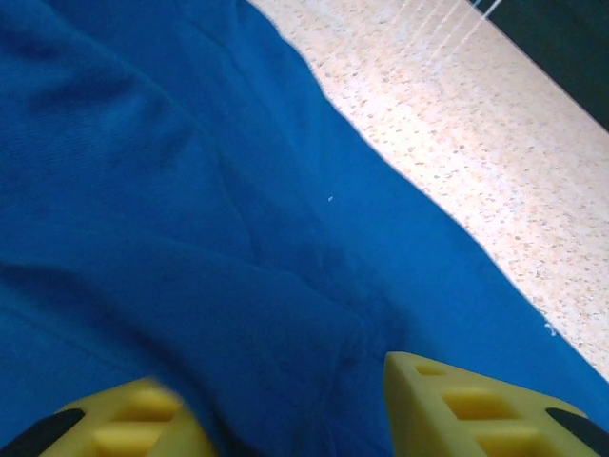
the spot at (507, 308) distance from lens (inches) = 7.7
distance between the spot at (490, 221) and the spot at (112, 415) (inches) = 10.1
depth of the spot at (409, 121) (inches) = 10.7
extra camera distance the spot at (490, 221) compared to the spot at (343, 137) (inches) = 2.0
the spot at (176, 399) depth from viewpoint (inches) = 2.8
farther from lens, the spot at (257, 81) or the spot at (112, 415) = spot at (257, 81)
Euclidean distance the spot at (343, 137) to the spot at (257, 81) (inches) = 2.2
